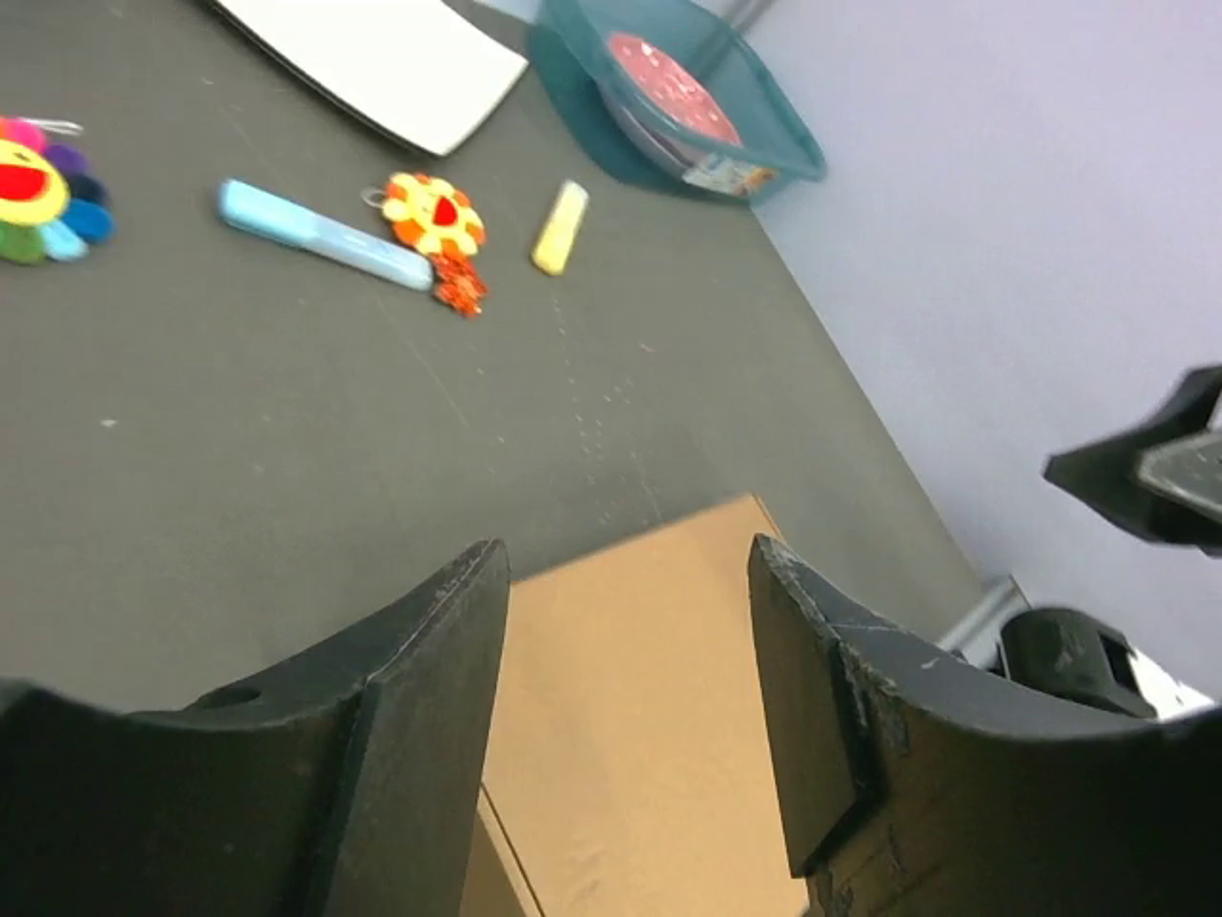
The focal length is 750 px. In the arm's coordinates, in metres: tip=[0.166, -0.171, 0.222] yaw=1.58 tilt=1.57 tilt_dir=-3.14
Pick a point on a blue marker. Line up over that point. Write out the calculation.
Blue marker: at (256, 211)
Spot straight below the gripper: (286, 796)
Error right in the picture ≈ -0.102 m
Error up in the picture ≈ 0.267 m
Picture right, in the arm's axes = (cos(yaw), sin(yaw)) = (cos(1.58), sin(1.58)) = (-0.009, 1.000)
Picture up, in the arm's axes = (-sin(yaw), cos(yaw)) = (-1.000, -0.009)
Move = error right × picture right + error up × picture up = -0.102 × (-0.009, 1.000) + 0.267 × (-1.000, -0.009) = (-0.266, -0.104) m
Goal = tip + move = (0.166, -0.171) + (-0.266, -0.104) = (-0.100, -0.275) m
Length of the move = √((-0.266)² + (-0.104)²) = 0.286 m
Lined up already (within 0.02 m)? 0.286 ≥ 0.02, so no
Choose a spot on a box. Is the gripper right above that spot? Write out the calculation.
Box: at (631, 797)
Spot straight below the gripper: (286, 796)
Error right in the picture ≈ 0.118 m
Error up in the picture ≈ 0.006 m
Picture right, in the arm's axes = (cos(yaw), sin(yaw)) = (cos(1.58), sin(1.58)) = (-0.009, 1.000)
Picture up, in the arm's axes = (-sin(yaw), cos(yaw)) = (-1.000, -0.009)
Move = error right × picture right + error up × picture up = 0.118 × (-0.009, 1.000) + 0.006 × (-1.000, -0.009) = (-0.007, 0.118) m
Goal = tip + move = (0.166, -0.171) + (-0.007, 0.118) = (0.159, -0.053) m
Length of the move = √((-0.007)² + 0.118²) = 0.118 m
Lined up (within 0.02 m)? 0.118 ≥ 0.02, so no
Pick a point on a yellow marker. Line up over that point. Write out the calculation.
Yellow marker: at (554, 247)
Spot straight below the gripper: (286, 796)
Error right in the picture ≈ 0.077 m
Error up in the picture ≈ 0.392 m
Picture right, in the arm's axes = (cos(yaw), sin(yaw)) = (cos(1.58), sin(1.58)) = (-0.009, 1.000)
Picture up, in the arm's axes = (-sin(yaw), cos(yaw)) = (-1.000, -0.009)
Move = error right × picture right + error up × picture up = 0.077 × (-0.009, 1.000) + 0.392 × (-1.000, -0.009) = (-0.393, 0.073) m
Goal = tip + move = (0.166, -0.171) + (-0.393, 0.073) = (-0.227, -0.098) m
Length of the move = √((-0.393)² + 0.073²) = 0.400 m
Lined up already (within 0.02 m)? 0.400 ≥ 0.02, so no
